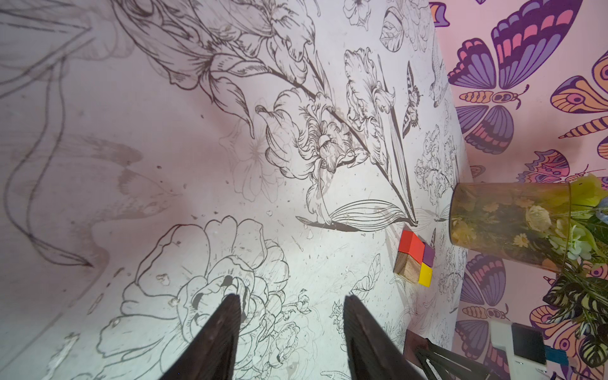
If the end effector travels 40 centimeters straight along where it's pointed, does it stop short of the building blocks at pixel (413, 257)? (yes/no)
no

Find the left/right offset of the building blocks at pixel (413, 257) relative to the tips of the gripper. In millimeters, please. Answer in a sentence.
Lining my fingers up with the building blocks at pixel (413, 257) takes a sideways move of 173 millimeters to the right.

